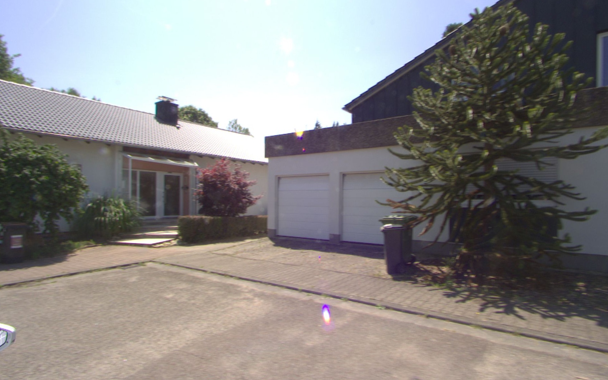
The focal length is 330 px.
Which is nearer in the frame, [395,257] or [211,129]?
[395,257]

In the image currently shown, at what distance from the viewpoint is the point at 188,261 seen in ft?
26.9

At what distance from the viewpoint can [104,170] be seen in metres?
13.3

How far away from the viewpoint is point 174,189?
1825cm

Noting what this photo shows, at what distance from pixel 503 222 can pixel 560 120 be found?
196cm

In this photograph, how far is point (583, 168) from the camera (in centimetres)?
681

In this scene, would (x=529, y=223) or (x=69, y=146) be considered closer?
(x=529, y=223)

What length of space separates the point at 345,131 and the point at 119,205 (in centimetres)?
835

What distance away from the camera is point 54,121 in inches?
488

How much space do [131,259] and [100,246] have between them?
2.87m

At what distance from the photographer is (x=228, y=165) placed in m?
15.3

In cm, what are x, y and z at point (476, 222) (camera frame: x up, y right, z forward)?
(-61, 342, 649)

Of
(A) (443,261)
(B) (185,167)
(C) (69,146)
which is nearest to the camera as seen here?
(A) (443,261)

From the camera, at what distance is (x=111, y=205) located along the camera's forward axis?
11674mm

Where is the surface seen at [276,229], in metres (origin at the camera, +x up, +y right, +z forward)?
(-1.38, -1.01, 12.03)

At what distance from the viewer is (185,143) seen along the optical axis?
55.4 feet

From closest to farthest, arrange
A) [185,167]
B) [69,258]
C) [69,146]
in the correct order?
[69,258]
[69,146]
[185,167]

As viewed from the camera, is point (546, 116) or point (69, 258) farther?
point (69, 258)

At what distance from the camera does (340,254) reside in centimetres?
877

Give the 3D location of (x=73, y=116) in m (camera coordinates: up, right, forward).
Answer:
(2.92, -9.58, 13.98)

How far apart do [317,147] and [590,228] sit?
7131mm

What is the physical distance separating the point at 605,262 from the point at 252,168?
16304 mm

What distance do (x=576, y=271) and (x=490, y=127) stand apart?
338 centimetres
